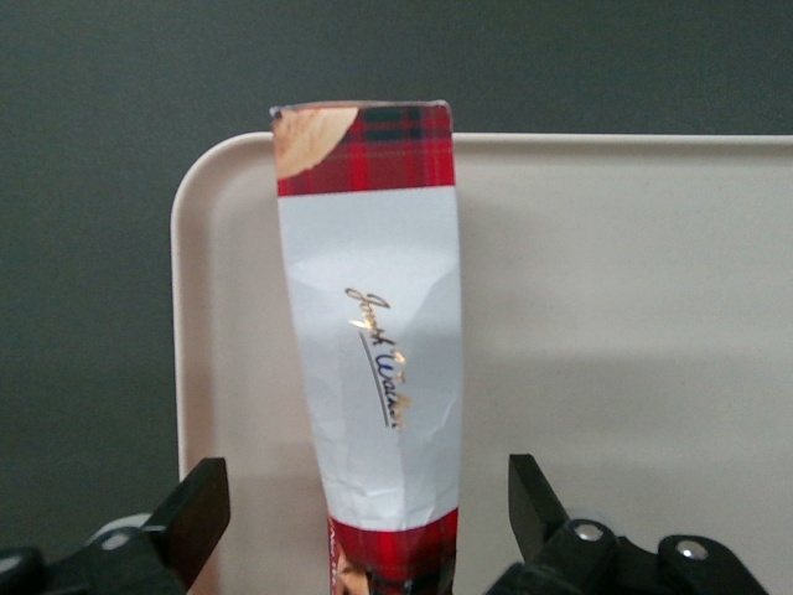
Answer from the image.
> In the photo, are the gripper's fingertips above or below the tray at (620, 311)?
In the photo, the gripper's fingertips are below the tray at (620, 311).
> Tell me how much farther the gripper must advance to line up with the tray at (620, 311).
3.3 centimetres in the pointing direction.
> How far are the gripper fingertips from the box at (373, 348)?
7.8 centimetres from the fingertips.
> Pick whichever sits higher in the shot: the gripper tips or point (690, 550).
In the shot, the gripper tips appear higher than point (690, 550).
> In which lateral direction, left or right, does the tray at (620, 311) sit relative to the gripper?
I'm going with right.
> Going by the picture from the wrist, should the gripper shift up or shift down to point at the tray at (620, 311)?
It's up.
